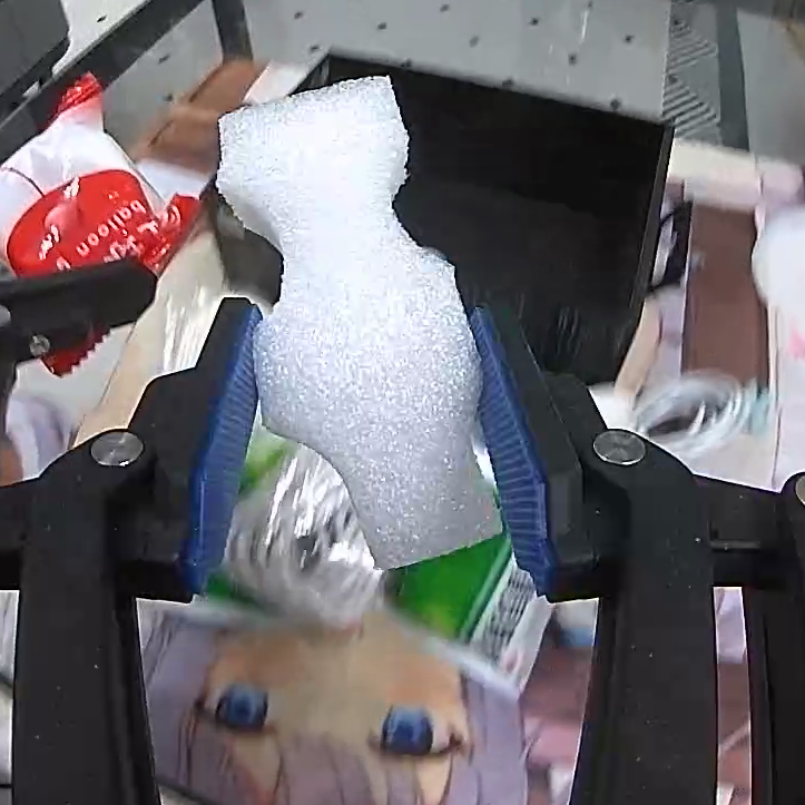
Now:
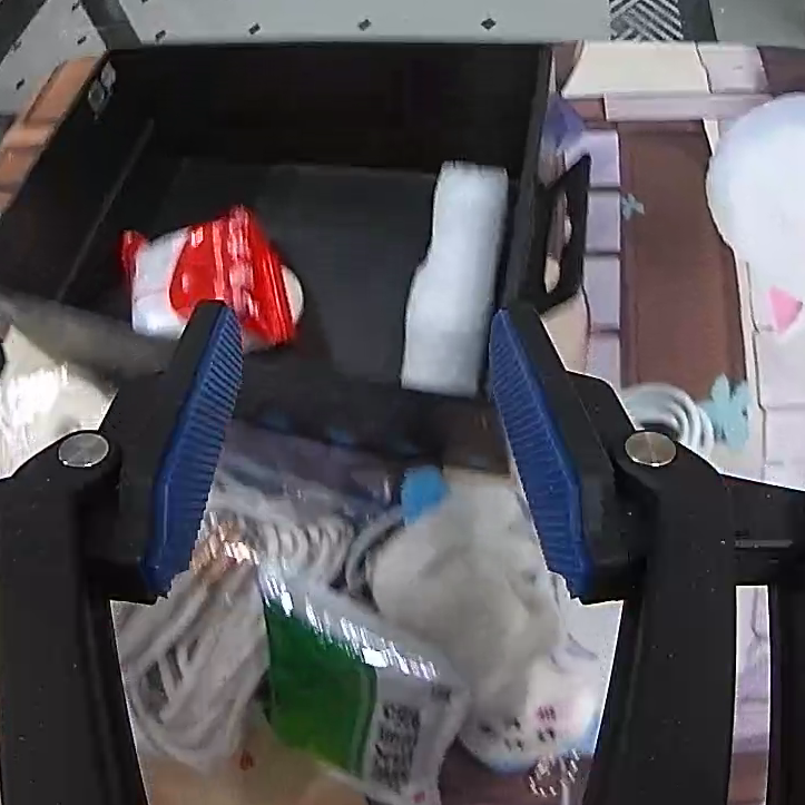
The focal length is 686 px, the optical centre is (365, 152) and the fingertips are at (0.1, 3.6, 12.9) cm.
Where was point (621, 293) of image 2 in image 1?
[685, 310]
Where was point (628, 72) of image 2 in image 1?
[701, 168]
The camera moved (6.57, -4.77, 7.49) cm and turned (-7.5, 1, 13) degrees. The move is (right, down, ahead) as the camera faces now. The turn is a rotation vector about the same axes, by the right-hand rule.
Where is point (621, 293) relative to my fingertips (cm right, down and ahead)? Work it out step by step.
In image 1: (685, 310)
Lens distortion: noticeable, but triangulation still works here
With the camera's turn undone = (685, 310) rotated by (7.5, -1, -13) degrees = (683, 145)
Disparity in y = 145 - 293 = -148 px
Pixels from centre = 145 - 152 = -7 px
Depth = (focal length * move down - pixels from centre * move ahead) / disparity = (686 * (-4.77) - (-7) * 7.49) / (-148) = (-3272.22 - (-52.43)) / (-148) = -3219.79 / (-148) = 21.8 cm
Right of the camera: about 8.7 cm
Down from the camera: about 4.8 cm
Offset = (right, down, depth) - fingertips = (8.7, 4.8, 21.8) - (0.1, 3.6, 12.9) = (8.6, 1.2, 8.9) cm
Would closing now pinch that exact spot? no
